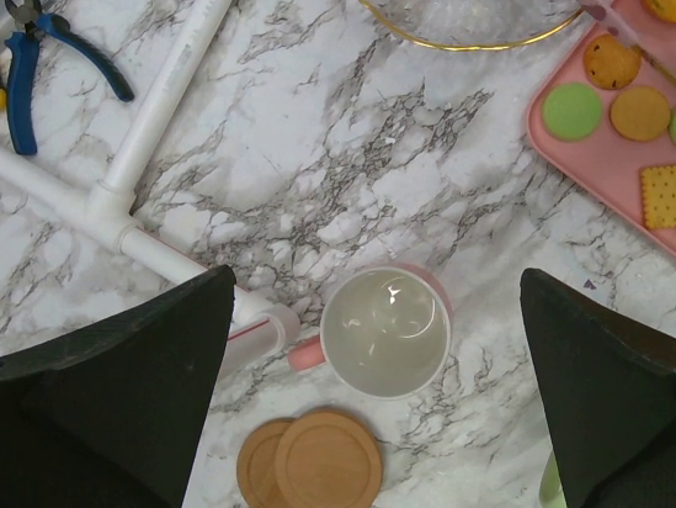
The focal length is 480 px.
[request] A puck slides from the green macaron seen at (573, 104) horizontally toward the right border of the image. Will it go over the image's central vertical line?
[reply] no
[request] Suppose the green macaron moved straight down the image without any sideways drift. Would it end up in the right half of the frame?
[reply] yes
